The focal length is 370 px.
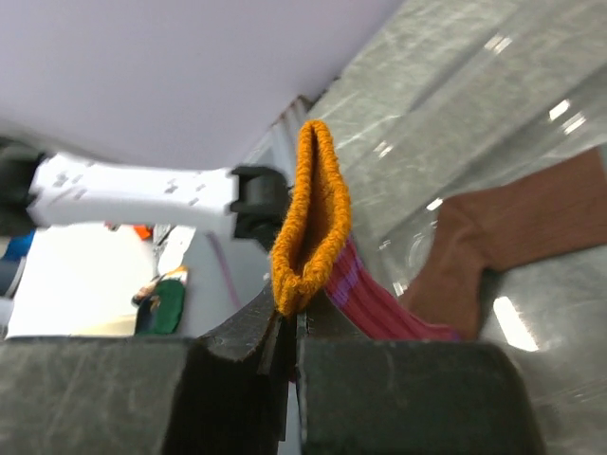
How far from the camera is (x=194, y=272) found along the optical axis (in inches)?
31.05

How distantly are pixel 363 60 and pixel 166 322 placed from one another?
62.3 centimetres

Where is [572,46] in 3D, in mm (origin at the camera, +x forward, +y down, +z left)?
(344, -167, -244)

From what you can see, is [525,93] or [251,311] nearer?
[251,311]

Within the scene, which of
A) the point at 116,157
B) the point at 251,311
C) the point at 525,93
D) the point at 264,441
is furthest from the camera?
the point at 116,157

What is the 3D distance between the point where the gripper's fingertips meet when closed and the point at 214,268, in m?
0.609

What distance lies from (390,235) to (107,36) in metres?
0.489

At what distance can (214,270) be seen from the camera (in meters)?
0.725

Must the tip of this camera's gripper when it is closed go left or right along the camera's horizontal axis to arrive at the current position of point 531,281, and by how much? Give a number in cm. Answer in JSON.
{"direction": "right", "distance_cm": 19.0}

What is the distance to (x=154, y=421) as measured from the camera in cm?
3.0

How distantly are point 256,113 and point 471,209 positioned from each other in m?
0.461

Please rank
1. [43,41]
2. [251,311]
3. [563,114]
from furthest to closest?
1. [43,41]
2. [563,114]
3. [251,311]

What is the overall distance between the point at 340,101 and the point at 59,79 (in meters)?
0.430

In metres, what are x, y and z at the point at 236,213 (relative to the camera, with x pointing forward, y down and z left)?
(0.398, -0.013, 0.079)

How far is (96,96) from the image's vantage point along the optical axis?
1.951 ft

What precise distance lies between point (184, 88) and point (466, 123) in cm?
45.3

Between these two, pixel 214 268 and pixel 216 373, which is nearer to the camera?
pixel 216 373

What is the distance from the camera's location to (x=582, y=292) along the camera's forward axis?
281 mm

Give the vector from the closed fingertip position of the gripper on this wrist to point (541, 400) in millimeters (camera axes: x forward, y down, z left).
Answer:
(131, 115, -181)

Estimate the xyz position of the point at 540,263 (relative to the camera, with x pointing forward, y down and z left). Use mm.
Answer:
(308, 32, -191)

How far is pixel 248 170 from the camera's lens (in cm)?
42.5

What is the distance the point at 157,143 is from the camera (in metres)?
0.689

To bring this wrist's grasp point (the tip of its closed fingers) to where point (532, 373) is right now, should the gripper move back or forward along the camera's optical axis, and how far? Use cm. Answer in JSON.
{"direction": "forward", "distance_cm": 14.1}

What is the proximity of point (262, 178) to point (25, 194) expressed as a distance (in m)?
0.231

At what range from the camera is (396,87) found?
503 millimetres

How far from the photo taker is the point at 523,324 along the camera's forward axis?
0.305 meters

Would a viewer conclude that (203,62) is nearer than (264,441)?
No
